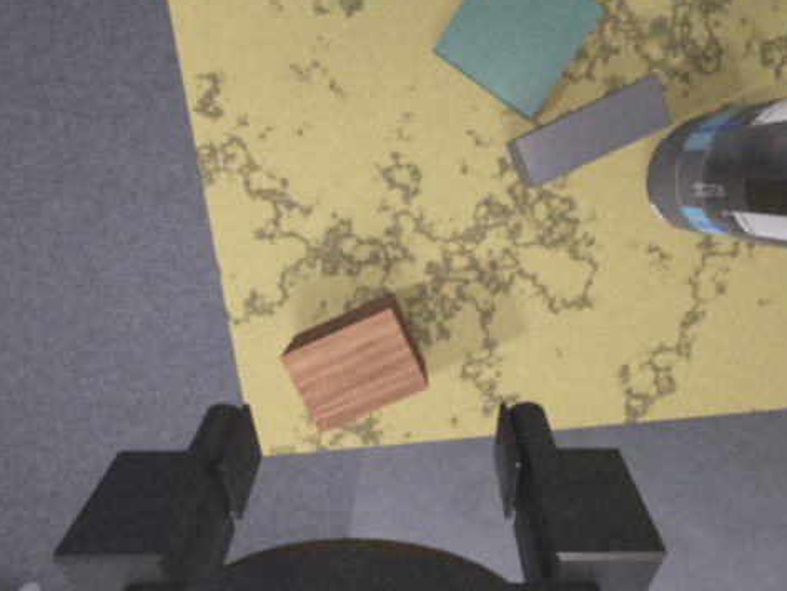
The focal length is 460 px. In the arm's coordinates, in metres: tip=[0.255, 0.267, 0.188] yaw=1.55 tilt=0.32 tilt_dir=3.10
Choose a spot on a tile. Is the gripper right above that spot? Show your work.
Tile: pixel (518, 32)
Spot straight below the gripper: (388, 316)
Offset right in the image: about 0.070 m
Offset up in the image: about 0.149 m
Image right, in the arm's axes = (cos(yaw), sin(yaw)) = (cos(1.55), sin(1.55)) = (0.021, 1.000)
Image up, in the arm's axes = (-sin(yaw), cos(yaw)) = (-1.000, 0.021)
Move = offset right * image right + offset up * image up = 0.070 * (0.021, 1.000) + 0.149 * (-1.000, 0.021) = (-0.148, 0.073) m
Target = tip + move = (0.255, 0.267) + (-0.148, 0.073) = (0.107, 0.340) m
Distance to move = sqrt((-0.148)^2 + 0.073^2) = 0.165 m
Lined up (within 0.02 m)? 0.165 >= 0.02, so no
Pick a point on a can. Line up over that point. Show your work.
Can: pixel (752, 173)
Spot straight below the gripper: (388, 316)
Offset right in the image: about 0.148 m
Offset up in the image: about 0.075 m
Image right, in the arm's axes = (cos(yaw), sin(yaw)) = (cos(1.55), sin(1.55)) = (0.021, 1.000)
Image up, in the arm's axes = (-sin(yaw), cos(yaw)) = (-1.000, 0.021)
Move = offset right * image right + offset up * image up = 0.148 * (0.021, 1.000) + 0.075 * (-1.000, 0.021) = (-0.072, 0.150) m
Target = tip + move = (0.255, 0.267) + (-0.072, 0.150) = (0.183, 0.417) m
Distance to move = sqrt((-0.072)^2 + 0.150^2) = 0.166 m
Lined up before the move (within 0.02 m)? 0.166 >= 0.02, so no
